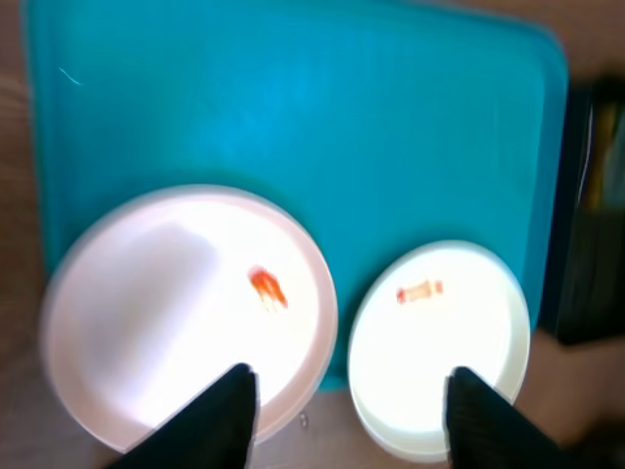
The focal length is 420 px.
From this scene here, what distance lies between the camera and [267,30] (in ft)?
0.95

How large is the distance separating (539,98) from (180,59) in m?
0.31

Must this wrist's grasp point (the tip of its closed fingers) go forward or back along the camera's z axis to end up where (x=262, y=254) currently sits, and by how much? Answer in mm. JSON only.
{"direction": "forward", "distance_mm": 214}

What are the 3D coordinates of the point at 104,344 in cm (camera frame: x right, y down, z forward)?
(-13.4, 7.2, 28.8)

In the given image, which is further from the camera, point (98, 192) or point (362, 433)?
point (362, 433)

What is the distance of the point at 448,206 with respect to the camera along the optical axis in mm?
361

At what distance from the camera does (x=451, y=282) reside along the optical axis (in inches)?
14.34

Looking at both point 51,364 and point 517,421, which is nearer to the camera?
point 517,421

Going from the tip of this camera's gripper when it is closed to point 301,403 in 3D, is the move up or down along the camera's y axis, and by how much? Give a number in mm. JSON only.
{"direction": "down", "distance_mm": 94}

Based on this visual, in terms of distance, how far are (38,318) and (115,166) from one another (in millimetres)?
109

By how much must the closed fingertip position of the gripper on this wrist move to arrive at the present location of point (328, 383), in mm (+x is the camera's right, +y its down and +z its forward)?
(6, 92, 262)

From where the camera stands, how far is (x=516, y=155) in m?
0.37

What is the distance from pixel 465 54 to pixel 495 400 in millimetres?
335

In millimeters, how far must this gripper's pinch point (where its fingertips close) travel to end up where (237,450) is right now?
26

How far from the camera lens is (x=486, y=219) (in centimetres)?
37.7

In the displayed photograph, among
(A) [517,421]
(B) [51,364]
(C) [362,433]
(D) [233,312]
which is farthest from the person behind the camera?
(C) [362,433]

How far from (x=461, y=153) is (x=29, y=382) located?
0.36 m

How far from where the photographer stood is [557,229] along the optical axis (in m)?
0.39

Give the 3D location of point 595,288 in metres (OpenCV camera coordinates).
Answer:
(0.301, 0.057, 0.420)

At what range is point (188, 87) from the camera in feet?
0.93

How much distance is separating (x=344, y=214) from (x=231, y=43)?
0.14 metres

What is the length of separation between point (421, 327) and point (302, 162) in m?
0.17

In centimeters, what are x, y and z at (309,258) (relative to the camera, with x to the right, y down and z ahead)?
(-0.2, 1.8, 31.3)

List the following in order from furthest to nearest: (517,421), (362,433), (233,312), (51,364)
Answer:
(362,433) > (233,312) > (51,364) > (517,421)

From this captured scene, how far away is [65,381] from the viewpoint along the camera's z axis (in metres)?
0.28

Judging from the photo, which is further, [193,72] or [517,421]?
[193,72]

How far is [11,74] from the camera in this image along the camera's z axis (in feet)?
0.84
